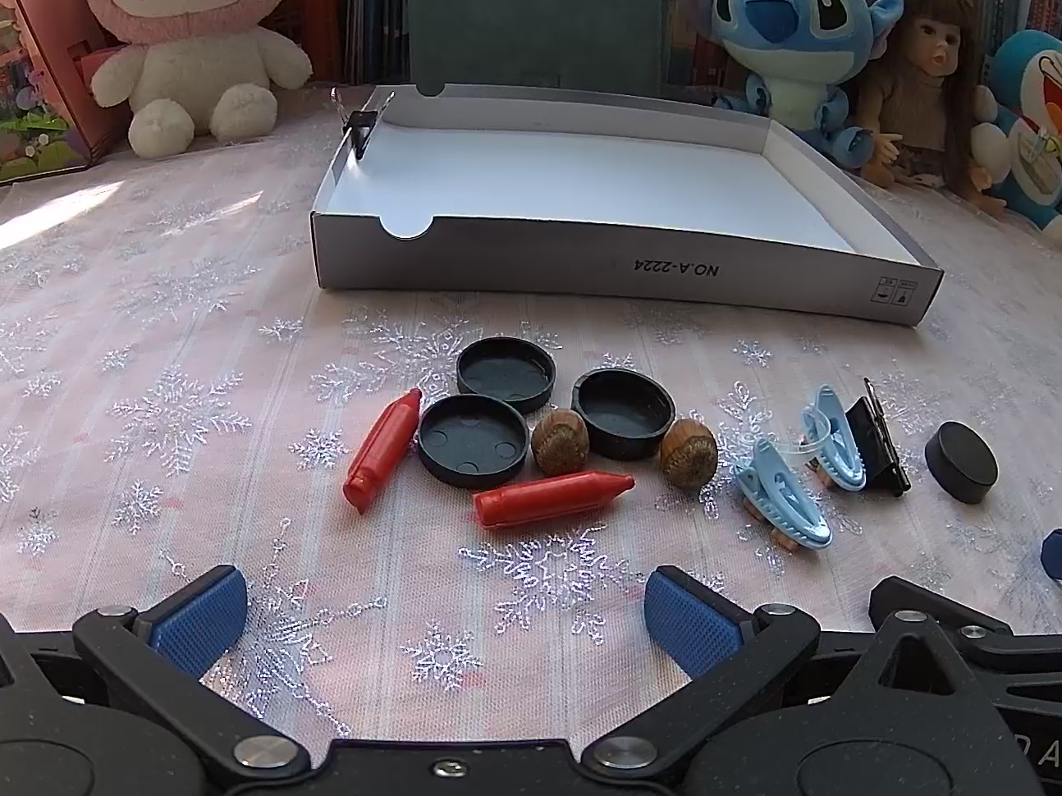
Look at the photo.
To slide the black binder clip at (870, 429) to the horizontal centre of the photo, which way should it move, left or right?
Left
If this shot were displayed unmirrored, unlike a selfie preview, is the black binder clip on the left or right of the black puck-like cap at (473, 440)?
Right
